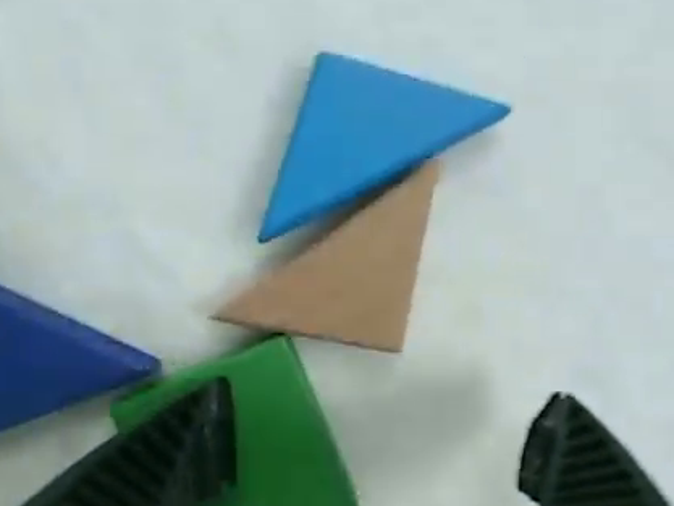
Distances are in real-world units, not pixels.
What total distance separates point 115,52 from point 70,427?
0.239ft

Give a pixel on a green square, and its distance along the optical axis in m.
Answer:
(257,458), 0.128 m

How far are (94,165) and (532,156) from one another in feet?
0.262

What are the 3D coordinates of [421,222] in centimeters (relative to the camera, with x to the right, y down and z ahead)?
(1.4, -0.5, 12.4)

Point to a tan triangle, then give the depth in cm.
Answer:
[354, 280], 12.6 cm

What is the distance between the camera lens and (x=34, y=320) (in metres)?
0.130

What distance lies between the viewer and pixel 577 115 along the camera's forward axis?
130 millimetres

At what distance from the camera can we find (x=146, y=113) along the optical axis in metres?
0.135

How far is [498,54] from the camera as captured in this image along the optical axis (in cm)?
13.0

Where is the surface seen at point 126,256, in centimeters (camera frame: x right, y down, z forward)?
(-4.0, 0.1, 13.7)

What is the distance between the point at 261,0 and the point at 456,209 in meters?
0.051

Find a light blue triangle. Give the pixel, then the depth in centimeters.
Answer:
(362, 134), 12.2 centimeters

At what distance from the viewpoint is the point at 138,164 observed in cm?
13.6

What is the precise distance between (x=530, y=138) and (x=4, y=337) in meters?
0.101

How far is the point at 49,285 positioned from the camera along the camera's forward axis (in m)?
0.139

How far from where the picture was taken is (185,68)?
0.439 feet

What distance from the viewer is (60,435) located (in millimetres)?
141
